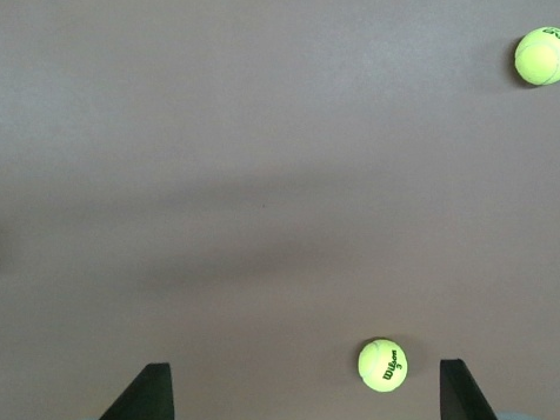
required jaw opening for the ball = 6.8cm
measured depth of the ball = 61.2cm
